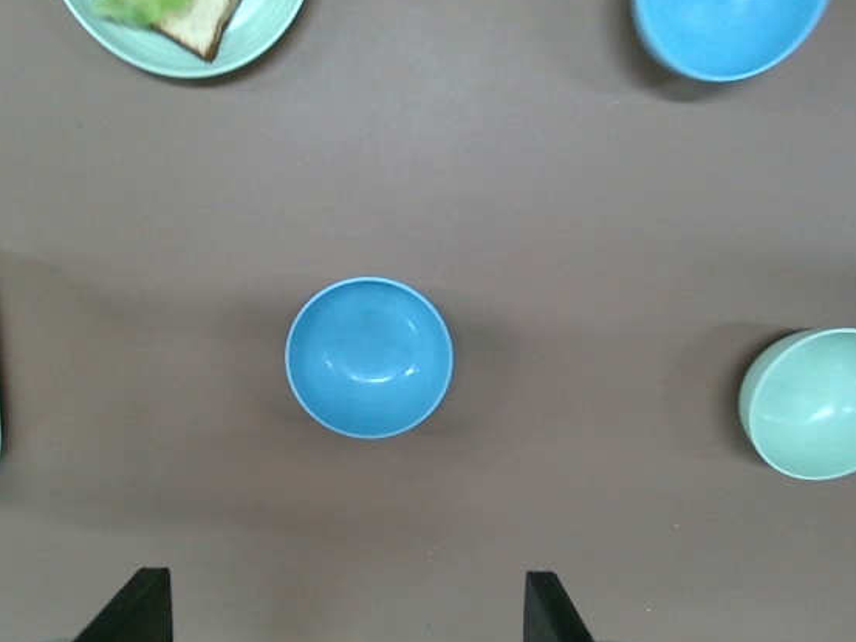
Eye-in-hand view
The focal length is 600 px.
> How much is the width of the blue bowl near (x=369, y=358)?
137 millimetres
> Let me know the depth of the blue bowl near (x=369, y=358).
525 millimetres
> Find the distance between the green bowl near (x=808, y=398) and the camera.
542 millimetres
> If I drew a straight line from the green bowl near (x=808, y=398) to the blue bowl near (x=369, y=358), how long would it be?
402 millimetres
